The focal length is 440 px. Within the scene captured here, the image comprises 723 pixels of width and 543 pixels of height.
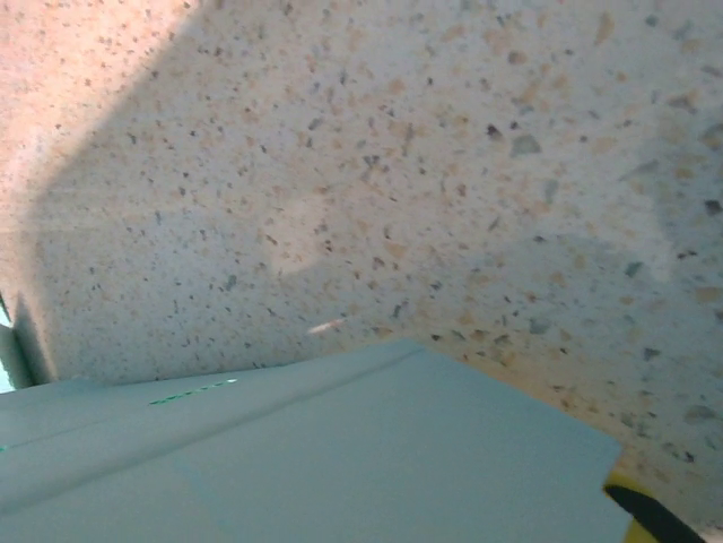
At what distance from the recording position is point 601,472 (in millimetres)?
67

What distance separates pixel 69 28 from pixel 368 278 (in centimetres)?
18.0

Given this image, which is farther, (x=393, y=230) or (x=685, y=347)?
(x=393, y=230)

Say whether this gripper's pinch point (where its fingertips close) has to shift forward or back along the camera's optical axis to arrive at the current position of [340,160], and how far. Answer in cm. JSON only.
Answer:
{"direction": "forward", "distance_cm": 1.9}

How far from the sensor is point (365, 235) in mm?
111

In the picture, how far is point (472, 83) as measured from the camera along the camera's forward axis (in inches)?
3.49

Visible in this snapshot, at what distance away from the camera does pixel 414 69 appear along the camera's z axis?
0.314 feet

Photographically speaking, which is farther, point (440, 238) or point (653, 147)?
point (440, 238)

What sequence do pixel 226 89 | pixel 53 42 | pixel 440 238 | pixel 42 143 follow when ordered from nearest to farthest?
pixel 440 238 < pixel 226 89 < pixel 53 42 < pixel 42 143

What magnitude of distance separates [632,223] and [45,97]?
25.4 centimetres

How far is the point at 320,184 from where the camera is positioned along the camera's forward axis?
0.384ft

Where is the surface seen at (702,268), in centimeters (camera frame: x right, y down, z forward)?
(5.5, -0.1, 7.1)

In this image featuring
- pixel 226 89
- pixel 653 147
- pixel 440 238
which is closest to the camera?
pixel 653 147

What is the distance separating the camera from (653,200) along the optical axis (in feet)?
0.24

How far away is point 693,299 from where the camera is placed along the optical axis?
0.07m

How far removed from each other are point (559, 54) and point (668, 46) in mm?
16

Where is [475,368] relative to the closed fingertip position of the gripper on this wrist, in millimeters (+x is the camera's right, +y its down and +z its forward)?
(24, -14, 6)

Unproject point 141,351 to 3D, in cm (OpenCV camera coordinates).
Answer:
(-9.9, 3.3, 19.6)

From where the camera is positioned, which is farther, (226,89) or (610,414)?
(226,89)

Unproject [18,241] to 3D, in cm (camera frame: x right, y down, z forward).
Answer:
(-21.4, -2.1, 27.1)

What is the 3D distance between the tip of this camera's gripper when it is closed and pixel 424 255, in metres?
0.04

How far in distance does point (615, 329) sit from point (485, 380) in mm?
28

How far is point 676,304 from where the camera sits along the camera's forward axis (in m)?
0.07

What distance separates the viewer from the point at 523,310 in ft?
0.30

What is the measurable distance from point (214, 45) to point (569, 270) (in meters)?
0.12

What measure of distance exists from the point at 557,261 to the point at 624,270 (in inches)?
0.45

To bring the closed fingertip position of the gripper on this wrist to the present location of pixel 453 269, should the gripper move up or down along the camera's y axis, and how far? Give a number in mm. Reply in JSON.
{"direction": "up", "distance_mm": 36}
